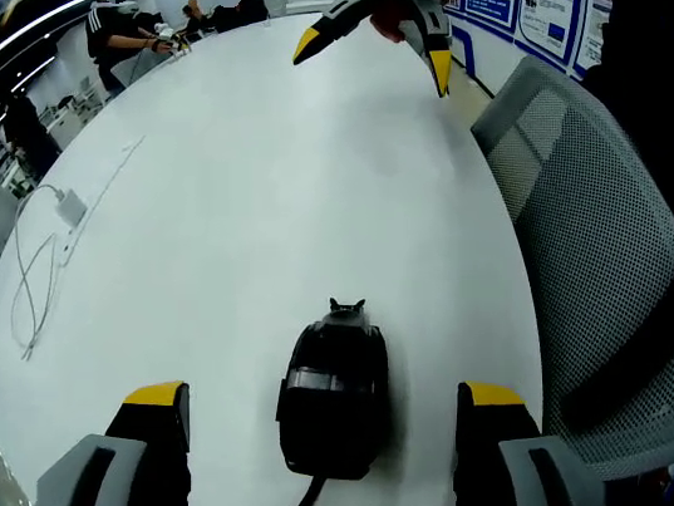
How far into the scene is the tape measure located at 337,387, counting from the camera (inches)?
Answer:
3.7
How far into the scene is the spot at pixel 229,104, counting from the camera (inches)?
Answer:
16.1
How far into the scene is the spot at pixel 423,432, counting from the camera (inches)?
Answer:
5.8
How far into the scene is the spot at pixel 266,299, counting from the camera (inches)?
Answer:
8.1
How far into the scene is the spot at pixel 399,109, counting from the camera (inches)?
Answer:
14.0
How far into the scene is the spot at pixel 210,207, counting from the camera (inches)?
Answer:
10.4
